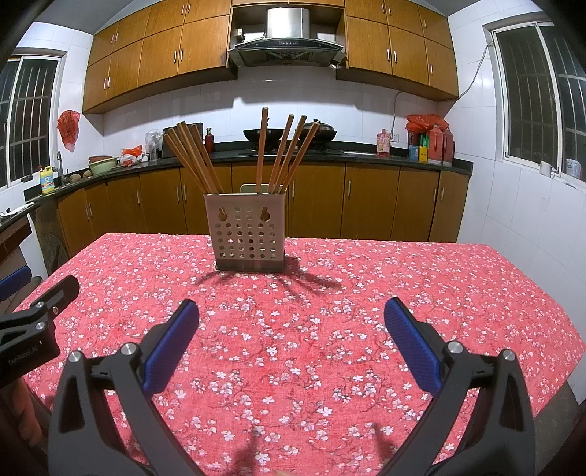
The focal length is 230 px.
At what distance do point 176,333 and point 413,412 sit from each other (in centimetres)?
22.9

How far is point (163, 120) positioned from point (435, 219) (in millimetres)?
2621

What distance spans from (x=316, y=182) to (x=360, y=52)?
1.153 metres

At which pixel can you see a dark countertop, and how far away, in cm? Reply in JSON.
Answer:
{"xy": [330, 156], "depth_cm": 139.8}

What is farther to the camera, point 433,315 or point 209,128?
point 209,128

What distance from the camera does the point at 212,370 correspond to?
206mm

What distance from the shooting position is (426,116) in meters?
1.648

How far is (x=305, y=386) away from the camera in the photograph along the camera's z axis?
195 millimetres

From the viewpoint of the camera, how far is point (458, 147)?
5.022 ft

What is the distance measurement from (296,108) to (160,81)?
48.06 inches

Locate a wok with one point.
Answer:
(254, 136)

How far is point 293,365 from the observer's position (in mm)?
221

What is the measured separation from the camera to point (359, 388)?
0.621 feet

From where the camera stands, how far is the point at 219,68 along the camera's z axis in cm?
128.9

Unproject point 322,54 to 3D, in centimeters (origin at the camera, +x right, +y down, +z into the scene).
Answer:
(23.8, -143.8, 131.1)

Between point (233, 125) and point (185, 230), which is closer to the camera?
point (185, 230)

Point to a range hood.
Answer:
(286, 44)

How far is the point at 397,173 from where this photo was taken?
144.3 centimetres

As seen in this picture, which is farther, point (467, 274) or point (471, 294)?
point (467, 274)

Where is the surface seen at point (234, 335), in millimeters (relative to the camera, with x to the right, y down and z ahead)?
(-72, 121, 258)
